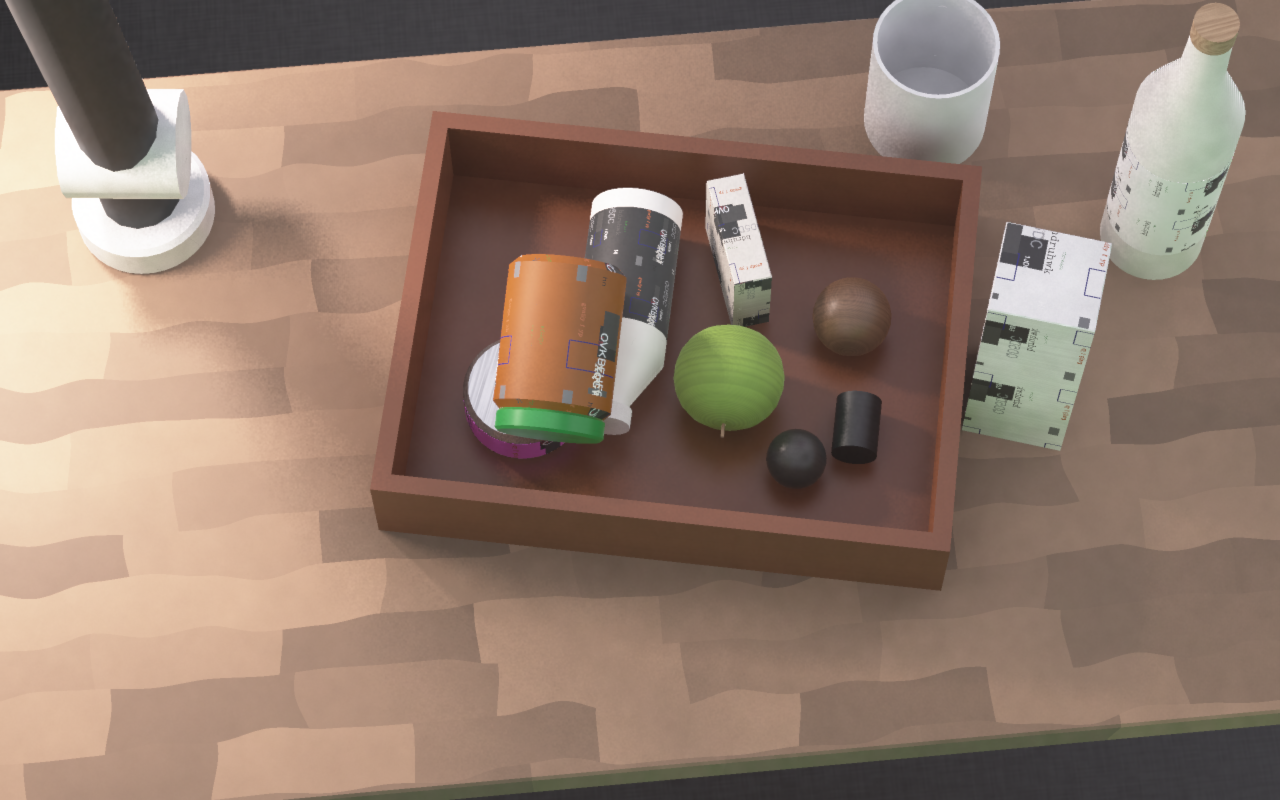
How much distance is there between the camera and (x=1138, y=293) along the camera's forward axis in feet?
7.617

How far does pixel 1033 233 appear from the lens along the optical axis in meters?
2.119

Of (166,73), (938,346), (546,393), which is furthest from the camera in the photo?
(166,73)

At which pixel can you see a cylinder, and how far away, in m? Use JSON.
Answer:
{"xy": [856, 427], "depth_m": 2.240}

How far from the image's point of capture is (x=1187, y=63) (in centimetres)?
210.2

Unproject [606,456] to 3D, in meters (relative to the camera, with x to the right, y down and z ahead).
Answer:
(-0.024, 0.040, 2.267)

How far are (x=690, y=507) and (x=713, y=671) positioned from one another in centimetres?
12.0

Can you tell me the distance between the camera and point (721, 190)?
7.452 ft

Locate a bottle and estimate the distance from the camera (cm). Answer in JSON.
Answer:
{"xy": [1176, 153], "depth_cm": 215.6}

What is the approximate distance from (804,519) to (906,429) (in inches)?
5.72

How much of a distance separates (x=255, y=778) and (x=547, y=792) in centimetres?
88.9

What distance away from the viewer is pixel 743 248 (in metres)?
2.252

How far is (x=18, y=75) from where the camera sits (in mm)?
3365

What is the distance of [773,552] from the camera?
2198 millimetres

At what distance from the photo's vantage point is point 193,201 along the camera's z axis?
2.317 meters

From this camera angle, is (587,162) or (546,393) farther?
(587,162)

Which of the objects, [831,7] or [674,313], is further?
[831,7]

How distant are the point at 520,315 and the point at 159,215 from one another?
307mm

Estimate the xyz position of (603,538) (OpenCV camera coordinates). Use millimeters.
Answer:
(-25, 97, 2212)
